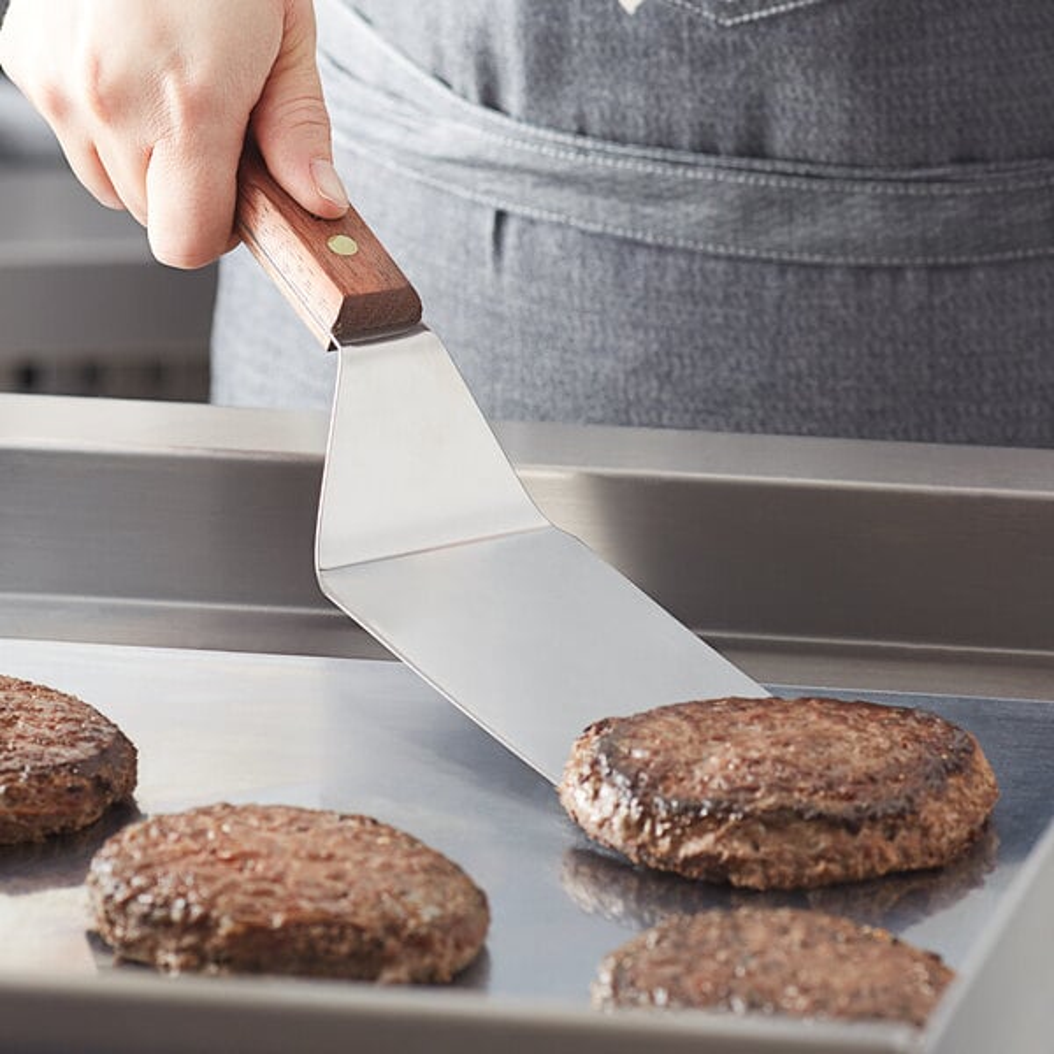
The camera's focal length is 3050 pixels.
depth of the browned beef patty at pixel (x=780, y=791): 68.8 cm.
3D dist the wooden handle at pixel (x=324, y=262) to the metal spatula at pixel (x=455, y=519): 7.5 cm.
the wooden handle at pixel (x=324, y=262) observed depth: 79.2 cm.
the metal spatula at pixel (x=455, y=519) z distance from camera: 79.3 cm.
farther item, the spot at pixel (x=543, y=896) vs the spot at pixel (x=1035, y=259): The spot at pixel (x=1035, y=259).
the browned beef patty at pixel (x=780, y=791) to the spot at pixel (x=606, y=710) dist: 7.2 cm.
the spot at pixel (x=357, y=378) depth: 78.9 cm.
